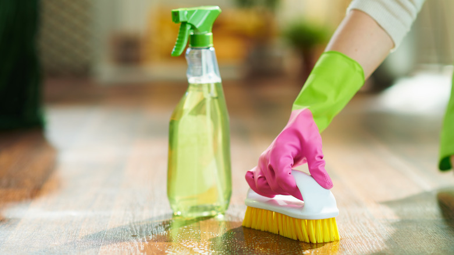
how wide would u say the pink rubber glove at pixel x=290, y=156 is
In centimetres, please. Just the number.
Answer:
9.4
Quick check: width of the spray bottle at pixel x=198, y=123, in centimetres? Just the number.
Answer:
7.9
Can you estimate how long the spray bottle at pixel x=198, y=123 is, in centimetres? Just the number.
Answer:
28.4
